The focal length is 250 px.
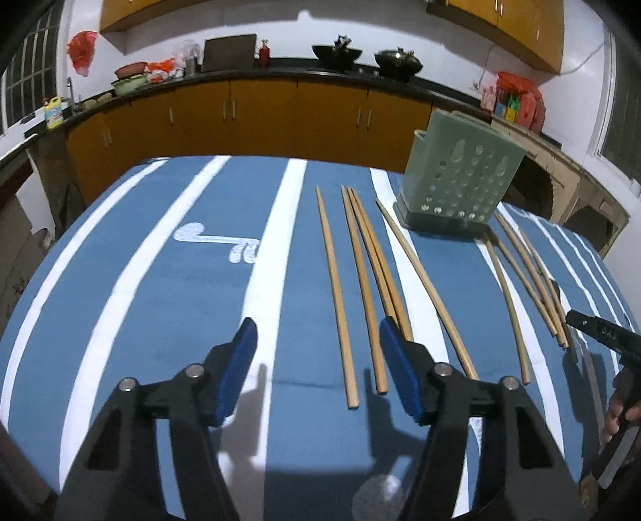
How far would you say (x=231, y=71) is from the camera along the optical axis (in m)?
1.05

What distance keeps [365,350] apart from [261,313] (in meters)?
0.08

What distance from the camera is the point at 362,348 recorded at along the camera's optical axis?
0.537 feet

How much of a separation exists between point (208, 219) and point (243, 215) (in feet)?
0.13

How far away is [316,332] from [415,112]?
54.87 inches

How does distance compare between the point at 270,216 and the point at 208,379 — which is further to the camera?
the point at 270,216

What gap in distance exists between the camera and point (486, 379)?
0.15 meters

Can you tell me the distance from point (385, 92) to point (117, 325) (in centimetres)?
141.0

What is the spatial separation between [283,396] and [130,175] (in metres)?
0.42

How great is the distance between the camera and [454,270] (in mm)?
232

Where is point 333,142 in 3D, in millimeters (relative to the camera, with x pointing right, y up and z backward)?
(77, 670, -1291)

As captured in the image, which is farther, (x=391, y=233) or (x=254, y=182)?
(x=254, y=182)

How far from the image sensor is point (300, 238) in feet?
0.79

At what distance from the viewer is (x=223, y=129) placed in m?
1.22

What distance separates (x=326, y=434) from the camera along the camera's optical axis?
0.389 ft

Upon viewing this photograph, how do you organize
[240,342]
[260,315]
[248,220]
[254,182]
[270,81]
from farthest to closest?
1. [270,81]
2. [254,182]
3. [248,220]
4. [260,315]
5. [240,342]

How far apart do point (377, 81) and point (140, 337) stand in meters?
1.40

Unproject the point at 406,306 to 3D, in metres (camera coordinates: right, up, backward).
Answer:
(0.072, -0.038, -0.194)

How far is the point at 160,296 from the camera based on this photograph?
170 mm

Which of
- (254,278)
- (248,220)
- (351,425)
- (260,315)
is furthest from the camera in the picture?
(248,220)

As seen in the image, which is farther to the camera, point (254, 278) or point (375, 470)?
point (254, 278)

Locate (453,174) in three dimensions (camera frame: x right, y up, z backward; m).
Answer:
(0.140, 0.090, -0.222)

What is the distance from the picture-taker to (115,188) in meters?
0.28
